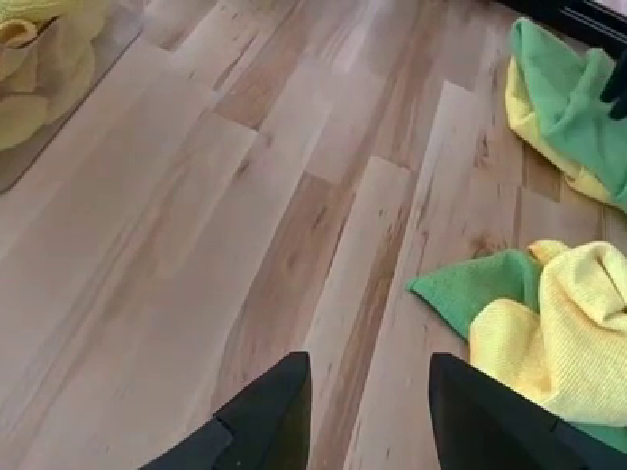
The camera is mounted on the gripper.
1. lateral delta fingertips to the yellow towel near [599, 358]
I need it in cm.
15.0 centimetres right
2. How far forward, along the gripper's axis, is the yellow towel near [599, 358] from the tips of the jaws? I need it in cm.
17.7 centimetres
